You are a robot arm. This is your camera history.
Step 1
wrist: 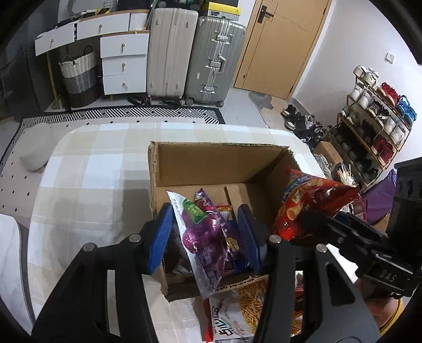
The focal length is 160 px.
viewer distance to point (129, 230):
21.0 cm.
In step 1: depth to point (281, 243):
6.7 cm.
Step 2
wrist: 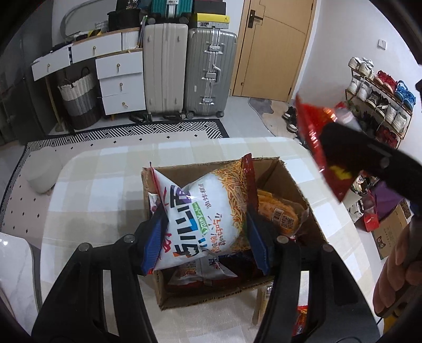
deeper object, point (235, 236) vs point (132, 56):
Point (132, 56).
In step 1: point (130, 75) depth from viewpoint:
110.7 cm.
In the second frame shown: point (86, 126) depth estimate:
123.8 cm.
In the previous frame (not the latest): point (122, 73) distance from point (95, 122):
48.6 cm.
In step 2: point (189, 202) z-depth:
10.2 cm.
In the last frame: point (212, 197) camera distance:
10.8 cm.
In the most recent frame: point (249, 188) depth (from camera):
12.0 cm.
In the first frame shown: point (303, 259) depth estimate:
5.9 cm.
